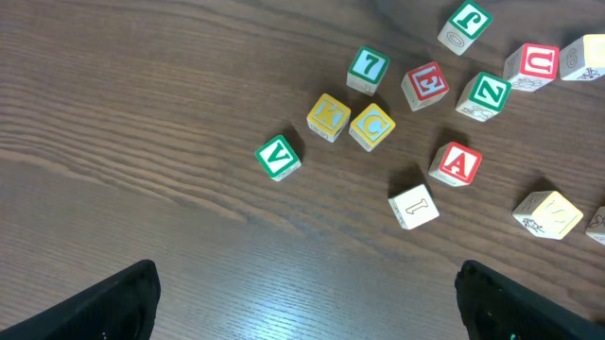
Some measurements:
the yellow cube at column 372, row 126 z-depth: 27 centimeters
estimated width of the yellow cube at column 372, row 126: 3 centimeters
range to the wooden cube at column 425, row 86: 27 centimeters
the yellow cube at column 372, row 126 to the wooden cube at column 425, row 86 straight line: 6 centimeters
